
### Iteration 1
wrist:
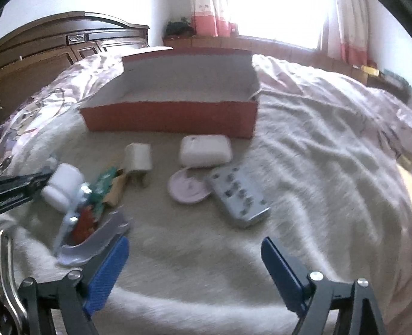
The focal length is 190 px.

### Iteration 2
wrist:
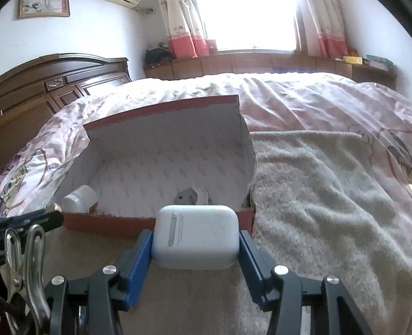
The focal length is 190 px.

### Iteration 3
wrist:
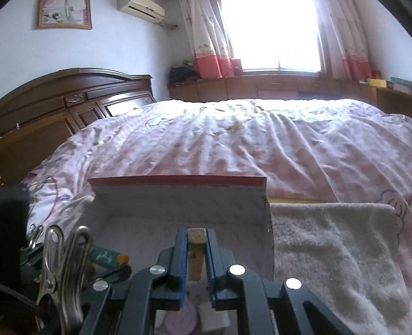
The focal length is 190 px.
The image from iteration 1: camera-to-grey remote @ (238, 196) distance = 164 mm
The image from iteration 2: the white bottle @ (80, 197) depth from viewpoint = 200 mm
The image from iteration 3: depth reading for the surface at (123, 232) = 268 mm
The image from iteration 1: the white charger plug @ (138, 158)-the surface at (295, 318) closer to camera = the surface at (295, 318)
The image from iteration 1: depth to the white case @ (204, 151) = 192 mm
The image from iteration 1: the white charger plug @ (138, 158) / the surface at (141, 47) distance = 1948 mm
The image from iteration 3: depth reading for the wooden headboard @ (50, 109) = 817 mm
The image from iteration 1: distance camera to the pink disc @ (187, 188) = 180 mm
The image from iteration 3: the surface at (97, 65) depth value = 1181 mm
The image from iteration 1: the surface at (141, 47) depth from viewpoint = 1544 mm
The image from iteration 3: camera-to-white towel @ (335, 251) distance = 171 mm
